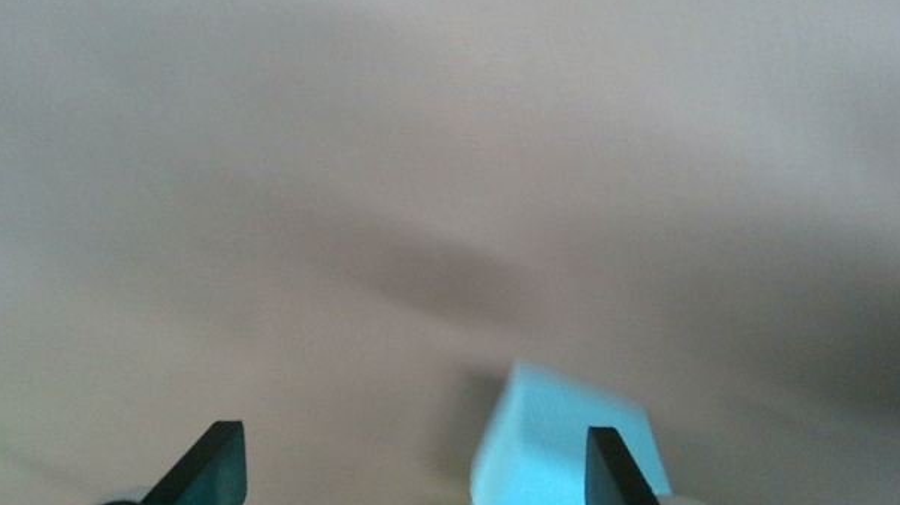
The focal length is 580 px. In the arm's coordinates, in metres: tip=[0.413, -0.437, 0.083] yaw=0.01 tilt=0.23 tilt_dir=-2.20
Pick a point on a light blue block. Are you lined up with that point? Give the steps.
Light blue block: at (553, 471)
Going straight down, the gripper lands at: (456, 325)
Offset right in the image ≈ 0.040 m
Offset up in the image ≈ -0.022 m
Image right, in the arm's axes = (cos(yaw), sin(yaw)) = (cos(0.01), sin(0.01)) = (1.000, 0.010)
Image up, in the arm's axes = (-sin(yaw), cos(yaw)) = (-0.010, 1.000)
Move = offset right · image right + offset up · image up = 0.040 · (1.000, 0.010) + (-0.022) · (-0.010, 1.000) = (0.040, -0.022) m
Goal = tip + move = (0.413, -0.437) + (0.040, -0.022) = (0.453, -0.459) m
Distance to move = √(0.040² + (-0.022)²) = 0.046 m
Lined up (within 0.02 m)? 0.046 ≥ 0.02, so no
